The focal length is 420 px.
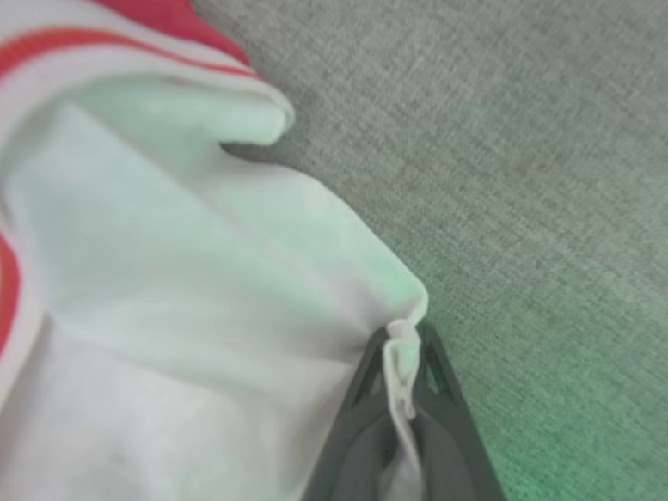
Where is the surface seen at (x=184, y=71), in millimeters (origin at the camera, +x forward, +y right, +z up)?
(84, -28, 33)

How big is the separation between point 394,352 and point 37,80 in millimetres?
82

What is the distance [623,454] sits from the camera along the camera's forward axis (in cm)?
8.6

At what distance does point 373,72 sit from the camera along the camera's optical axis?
89 mm

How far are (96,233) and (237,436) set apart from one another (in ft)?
0.159

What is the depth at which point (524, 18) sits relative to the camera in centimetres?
8.9

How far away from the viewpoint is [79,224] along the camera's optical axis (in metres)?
0.085

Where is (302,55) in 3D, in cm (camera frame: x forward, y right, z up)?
(8.9, -0.6, 4.0)

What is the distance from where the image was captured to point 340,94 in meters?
0.089

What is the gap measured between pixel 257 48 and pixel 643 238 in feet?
0.306

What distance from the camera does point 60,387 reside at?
90mm

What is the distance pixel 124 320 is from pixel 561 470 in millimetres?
98

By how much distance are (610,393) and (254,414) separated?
7.8 cm

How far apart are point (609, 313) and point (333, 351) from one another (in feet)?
0.203

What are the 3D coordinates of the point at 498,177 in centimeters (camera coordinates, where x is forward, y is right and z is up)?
(8.8, 3.5, 1.6)

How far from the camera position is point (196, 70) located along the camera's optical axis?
0.277 feet

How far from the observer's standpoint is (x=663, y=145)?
88mm

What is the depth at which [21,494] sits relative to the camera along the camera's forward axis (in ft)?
0.300
